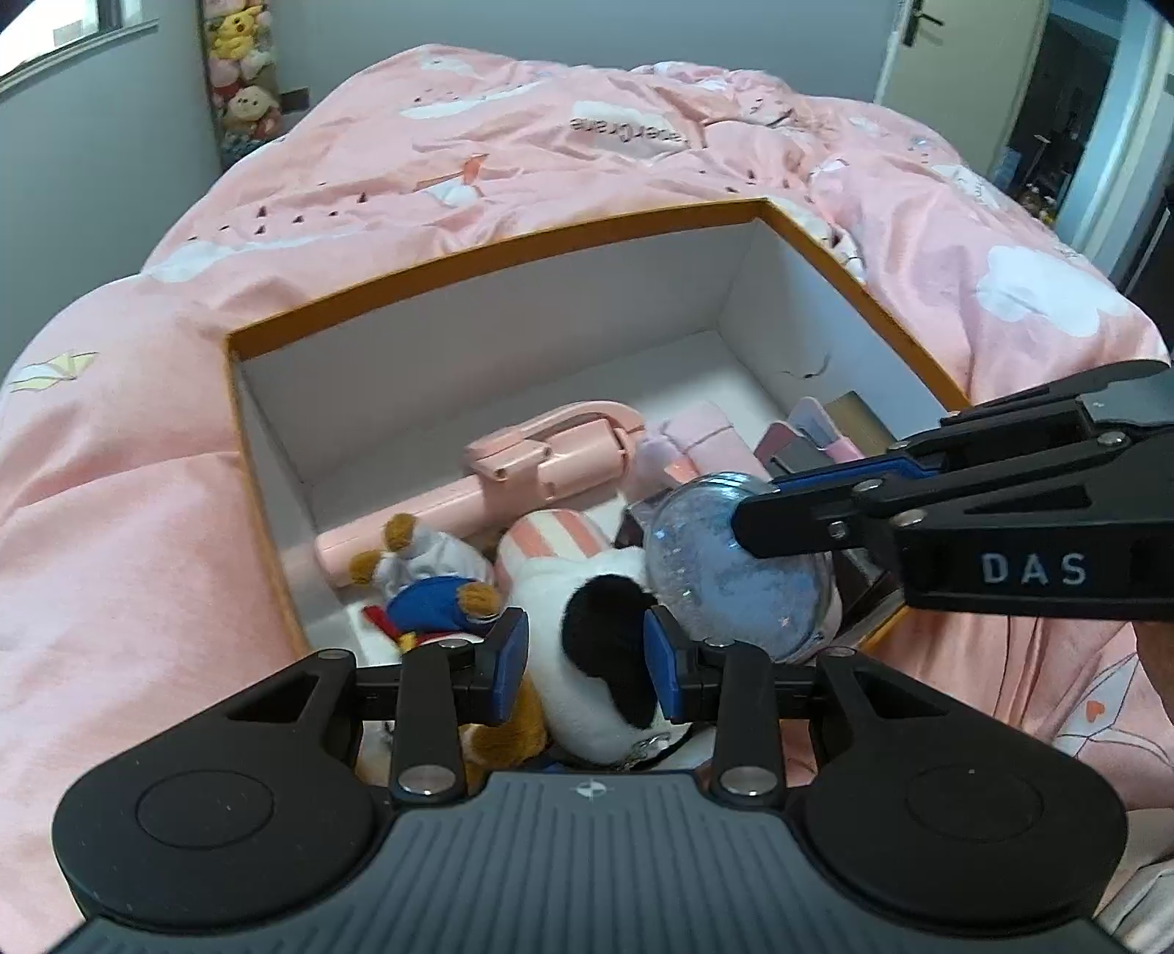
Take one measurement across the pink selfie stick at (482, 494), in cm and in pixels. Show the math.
Physical span ≈ 4.1 cm
Edge pixels: (464, 450), (496, 526)
Apparent span = √((496 - 464)² + (526 - 450)²) = 82 px
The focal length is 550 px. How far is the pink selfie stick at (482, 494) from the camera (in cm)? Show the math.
Depth = focal length × physical span / apparent span = 550 × 4.1 / 82 = 27.5 cm
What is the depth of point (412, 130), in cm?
58.3
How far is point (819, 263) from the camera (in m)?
0.271
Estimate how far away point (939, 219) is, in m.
0.399
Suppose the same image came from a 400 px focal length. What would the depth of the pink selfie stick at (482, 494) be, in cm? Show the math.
Depth = focal length × physical span / apparent span = 400 × 4.1 / 82 = 20.0 cm
